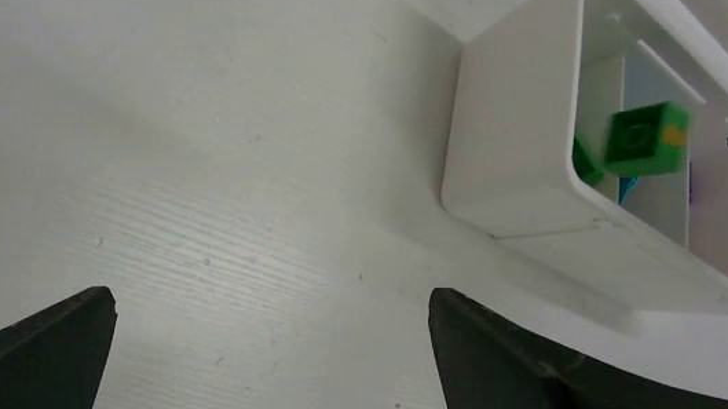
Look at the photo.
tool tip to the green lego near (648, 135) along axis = 6.1 inches.
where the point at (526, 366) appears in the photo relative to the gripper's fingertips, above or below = Below.
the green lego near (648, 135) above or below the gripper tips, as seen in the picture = Above.
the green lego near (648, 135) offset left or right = 8.1 inches right.
